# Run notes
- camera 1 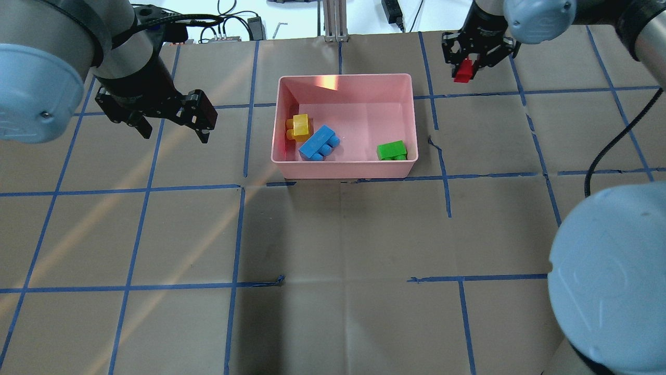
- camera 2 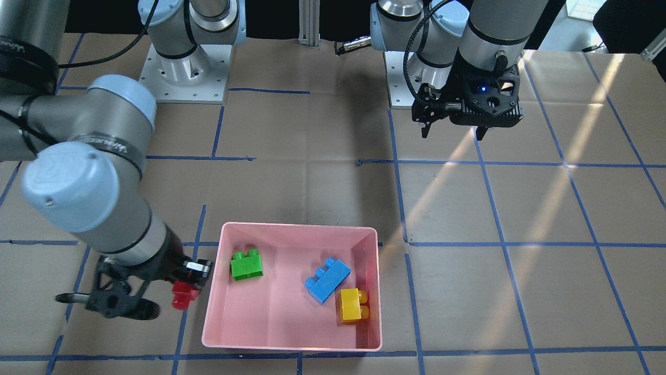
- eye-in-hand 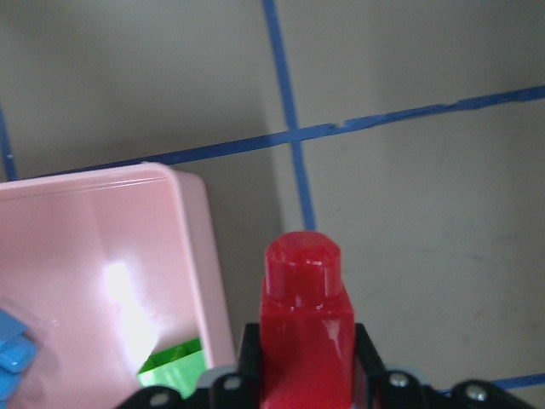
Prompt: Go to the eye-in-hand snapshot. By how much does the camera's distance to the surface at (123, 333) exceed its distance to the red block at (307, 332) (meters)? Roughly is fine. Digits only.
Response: 0.21

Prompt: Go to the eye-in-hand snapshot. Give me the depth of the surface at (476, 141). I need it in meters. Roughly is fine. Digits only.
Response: 0.31

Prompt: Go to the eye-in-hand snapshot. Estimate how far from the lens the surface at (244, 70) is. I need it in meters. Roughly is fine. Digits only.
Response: 0.31

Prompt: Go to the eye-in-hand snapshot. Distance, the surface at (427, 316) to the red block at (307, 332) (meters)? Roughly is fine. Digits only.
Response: 0.24

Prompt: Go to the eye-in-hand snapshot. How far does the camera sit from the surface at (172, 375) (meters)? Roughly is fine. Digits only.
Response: 0.32

